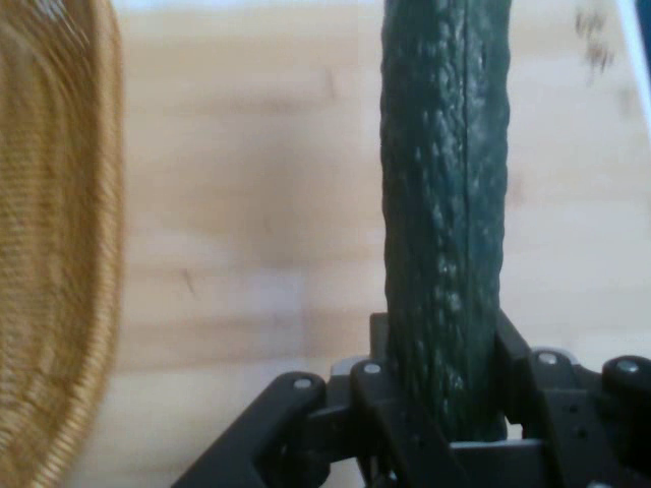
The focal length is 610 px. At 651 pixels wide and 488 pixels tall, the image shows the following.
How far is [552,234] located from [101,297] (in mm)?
213

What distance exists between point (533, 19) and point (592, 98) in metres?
0.054

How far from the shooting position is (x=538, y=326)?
297 millimetres

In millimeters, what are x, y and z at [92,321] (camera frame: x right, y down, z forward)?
(-91, 31, 242)

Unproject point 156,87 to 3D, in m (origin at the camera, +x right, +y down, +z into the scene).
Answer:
(-0.090, -0.083, 0.329)

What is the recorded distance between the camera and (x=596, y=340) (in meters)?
0.295

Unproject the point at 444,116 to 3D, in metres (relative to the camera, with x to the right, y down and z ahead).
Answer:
(0.027, -0.029, 0.142)

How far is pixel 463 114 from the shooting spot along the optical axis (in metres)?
0.142

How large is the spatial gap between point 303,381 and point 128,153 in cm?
22.2

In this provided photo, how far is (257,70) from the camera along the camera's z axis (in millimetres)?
332

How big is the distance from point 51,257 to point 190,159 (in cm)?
8.3

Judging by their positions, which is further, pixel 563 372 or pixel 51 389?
pixel 51 389

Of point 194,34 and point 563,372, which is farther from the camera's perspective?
point 194,34

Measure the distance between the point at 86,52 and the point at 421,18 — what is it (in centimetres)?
19.5

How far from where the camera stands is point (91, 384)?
0.761ft

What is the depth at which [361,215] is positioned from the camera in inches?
12.43

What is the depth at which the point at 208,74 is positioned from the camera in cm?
33.1

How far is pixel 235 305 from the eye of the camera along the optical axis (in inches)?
11.89

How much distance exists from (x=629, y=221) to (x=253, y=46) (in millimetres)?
215

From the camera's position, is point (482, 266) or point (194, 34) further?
point (194, 34)

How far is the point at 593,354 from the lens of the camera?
0.963ft
